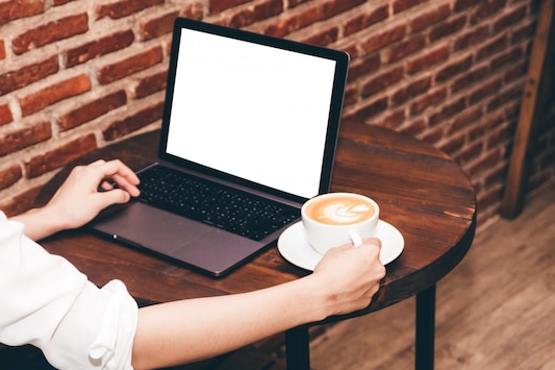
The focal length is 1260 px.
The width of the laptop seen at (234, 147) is 0.25 m.
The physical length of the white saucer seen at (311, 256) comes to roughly 0.16 m.
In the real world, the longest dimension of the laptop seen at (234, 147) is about 0.35 m.
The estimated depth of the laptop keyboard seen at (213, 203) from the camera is 1.76 m.
